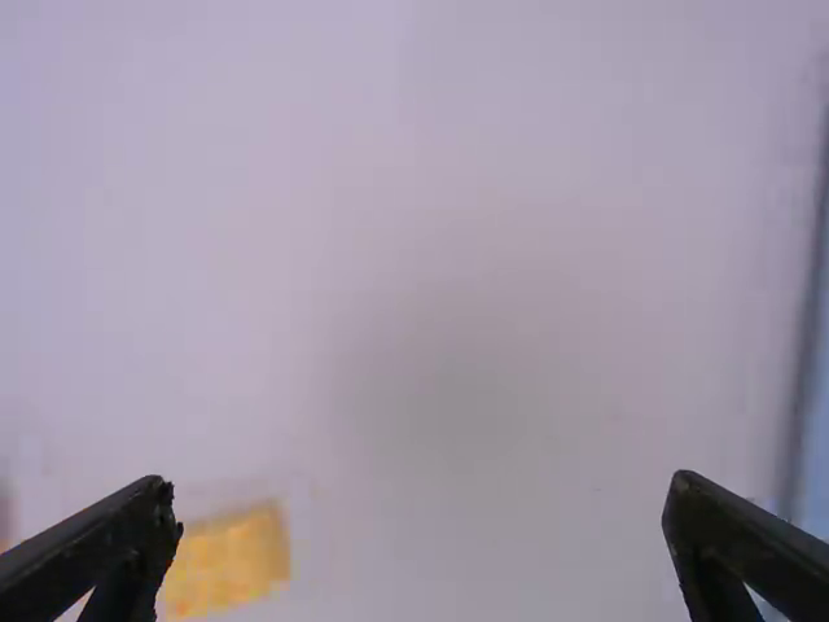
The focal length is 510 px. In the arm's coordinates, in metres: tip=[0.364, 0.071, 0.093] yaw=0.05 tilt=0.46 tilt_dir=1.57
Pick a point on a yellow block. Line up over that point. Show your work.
Yellow block: pixel (227, 561)
Going straight down, the gripper lands at: (413, 399)
Gap right in the picture ~ -0.084 m
Gap up in the picture ~ -0.070 m
Picture right, in the arm's axes = (cos(yaw), sin(yaw)) = (cos(0.05), sin(0.05)) = (0.999, 0.050)
Picture up, in the arm's axes = (-sin(yaw), cos(yaw)) = (-0.050, 0.999)
Move = gap right * picture right + gap up * picture up = -0.084 * (0.999, 0.050) + (-0.070) * (-0.050, 0.999) = (-0.080, -0.074) m
Goal = tip + move = (0.364, 0.071) + (-0.080, -0.074) = (0.284, -0.003) m
Length of the move = sqrt((-0.080)**2 + (-0.074)**2) = 0.109 m
Lined up to begin with (within 0.02 m)? 0.109 >= 0.02, so no
